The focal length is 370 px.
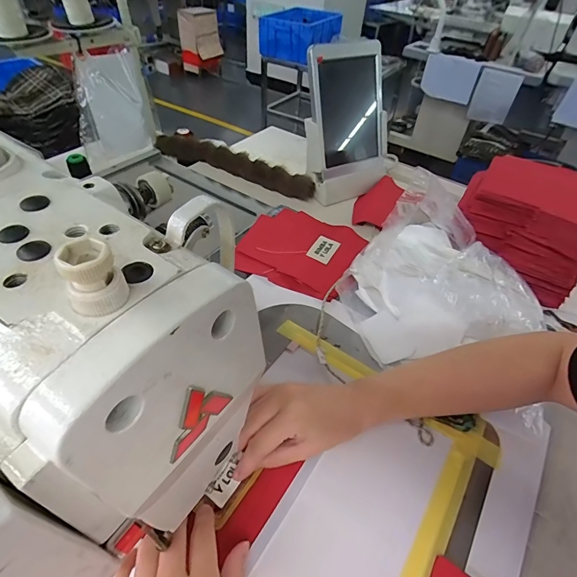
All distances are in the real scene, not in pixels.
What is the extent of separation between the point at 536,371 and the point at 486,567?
172mm

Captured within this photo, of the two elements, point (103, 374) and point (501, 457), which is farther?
point (501, 457)

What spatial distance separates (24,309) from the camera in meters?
0.131

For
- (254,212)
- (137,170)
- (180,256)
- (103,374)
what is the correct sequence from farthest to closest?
(137,170)
(254,212)
(180,256)
(103,374)

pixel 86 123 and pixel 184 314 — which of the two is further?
pixel 86 123

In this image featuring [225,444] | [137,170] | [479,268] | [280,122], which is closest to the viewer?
[225,444]

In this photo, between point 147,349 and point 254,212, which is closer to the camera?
point 147,349

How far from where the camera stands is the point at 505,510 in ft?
1.108

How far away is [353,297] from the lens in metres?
0.490

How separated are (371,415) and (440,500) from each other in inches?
3.96

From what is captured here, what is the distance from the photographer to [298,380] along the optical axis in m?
0.403

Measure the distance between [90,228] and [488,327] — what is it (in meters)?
0.424

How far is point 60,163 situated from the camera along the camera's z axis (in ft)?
2.489

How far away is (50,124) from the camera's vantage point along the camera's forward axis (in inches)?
49.11

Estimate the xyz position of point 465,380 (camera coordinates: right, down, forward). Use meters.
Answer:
(0.167, 0.087, 0.347)

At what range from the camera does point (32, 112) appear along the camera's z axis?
1.208 m

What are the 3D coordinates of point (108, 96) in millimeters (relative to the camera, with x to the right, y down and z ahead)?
(-395, -423, 808)

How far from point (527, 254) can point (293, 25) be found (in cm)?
197.4

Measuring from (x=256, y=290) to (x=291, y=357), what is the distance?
0.115 metres

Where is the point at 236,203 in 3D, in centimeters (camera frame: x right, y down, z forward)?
(-9.3, -15.1, 65.6)

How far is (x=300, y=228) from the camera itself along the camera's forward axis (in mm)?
593

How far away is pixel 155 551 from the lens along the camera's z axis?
0.814ft

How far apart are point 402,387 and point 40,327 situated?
0.304 meters
